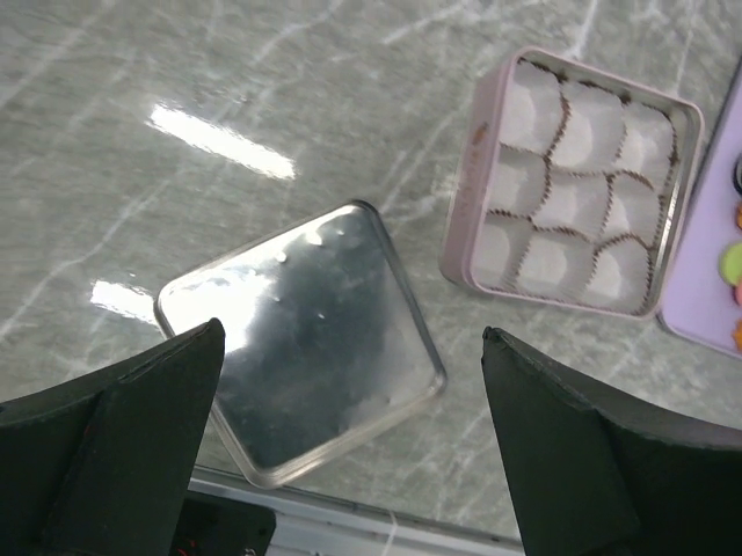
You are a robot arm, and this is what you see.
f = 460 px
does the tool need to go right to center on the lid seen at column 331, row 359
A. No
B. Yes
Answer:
A
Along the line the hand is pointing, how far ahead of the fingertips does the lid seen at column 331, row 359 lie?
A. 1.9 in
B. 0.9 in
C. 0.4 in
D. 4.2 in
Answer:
D
